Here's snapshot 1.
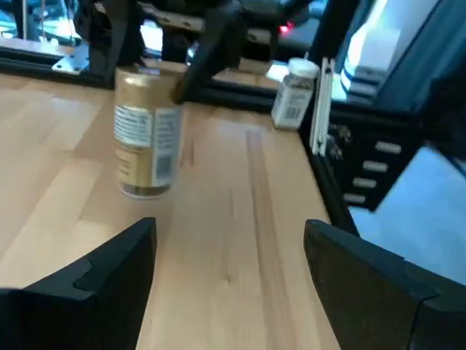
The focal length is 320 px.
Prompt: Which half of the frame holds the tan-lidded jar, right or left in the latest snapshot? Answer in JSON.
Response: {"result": "left"}

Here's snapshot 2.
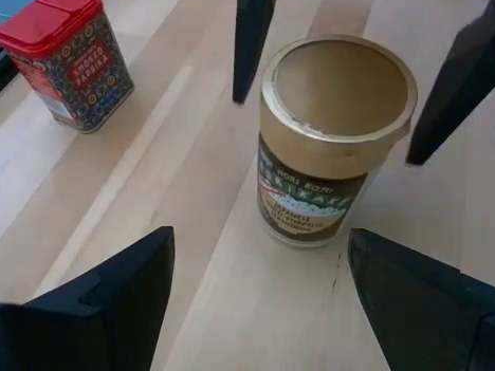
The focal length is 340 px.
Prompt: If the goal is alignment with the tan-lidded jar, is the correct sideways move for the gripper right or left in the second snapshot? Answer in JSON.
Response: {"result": "right"}

